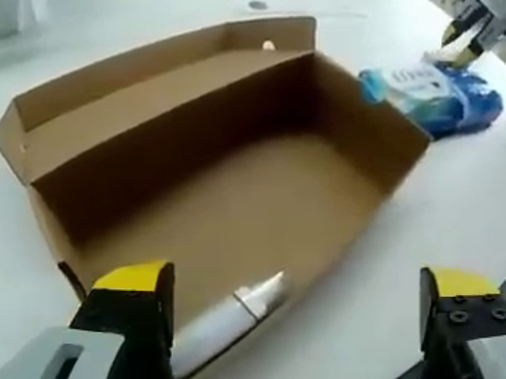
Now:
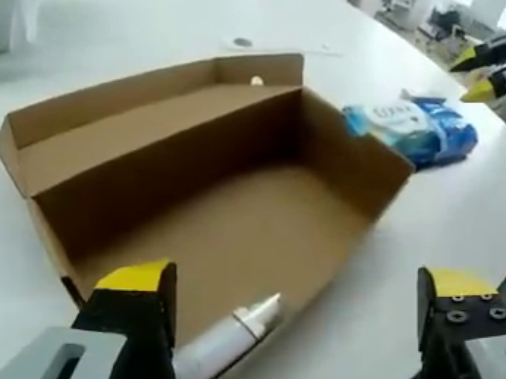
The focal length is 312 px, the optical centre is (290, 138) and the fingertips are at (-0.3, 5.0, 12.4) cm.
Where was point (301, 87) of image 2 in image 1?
[313, 51]
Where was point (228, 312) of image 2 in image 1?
[229, 292]
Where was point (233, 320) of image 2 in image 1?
[234, 301]
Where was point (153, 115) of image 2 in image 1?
[161, 86]
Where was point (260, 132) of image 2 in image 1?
[271, 99]
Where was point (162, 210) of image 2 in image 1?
[169, 185]
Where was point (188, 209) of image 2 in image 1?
[196, 182]
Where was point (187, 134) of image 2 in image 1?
[195, 104]
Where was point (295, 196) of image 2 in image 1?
[307, 165]
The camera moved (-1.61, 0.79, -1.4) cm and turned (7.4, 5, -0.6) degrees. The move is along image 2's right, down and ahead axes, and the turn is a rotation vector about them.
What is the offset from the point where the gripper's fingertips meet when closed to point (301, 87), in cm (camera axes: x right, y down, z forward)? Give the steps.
In image 1: (313, 51)
Lens distortion: small
With the camera's turn undone = (313, 51) rotated by (-7.4, -5, 0.6) degrees = (286, 93)
Disparity in x = 286 - 301 = -15 px
Pixels from centre = 286 - 290 = -4 px
Depth = (focal length · move right - pixels from centre · move ahead) / disparity = (312 · (-1.61) - (-4) · (-1.4)) / (-15) = (-502.32 - 5.6) / (-15) = -507.92 / (-15) = 33.9 cm
Right of the camera = (x - centre x) · depth / focal length = (301 - 290) · 33.9 / 312 = 1.2 cm
Down from the camera = (y - centre y) · depth / focal length = (87 - 138) · 33.9 / 312 = -5.5 cm
From the fingertips = (right, down, depth) - fingertips = (1.2, -5.5, 33.9) - (-0.3, 5.0, 12.4) = (1.5, -10.5, 21.5) cm
Would the fingertips close on that exact spot? no
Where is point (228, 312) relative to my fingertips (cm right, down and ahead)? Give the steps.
In image 1: (229, 292)
Lens distortion: too large to triangulate
Estimated depth ≈ 21.5 cm
Right of the camera ≈ -4.9 cm
Down from the camera ≈ 13.7 cm
From the fingertips = (right, down, depth) - fingertips = (-4.9, 13.7, 21.5) - (-0.3, 5.0, 12.4) = (-4.6, 8.7, 9.1) cm
Would the fingertips close on that exact spot? no
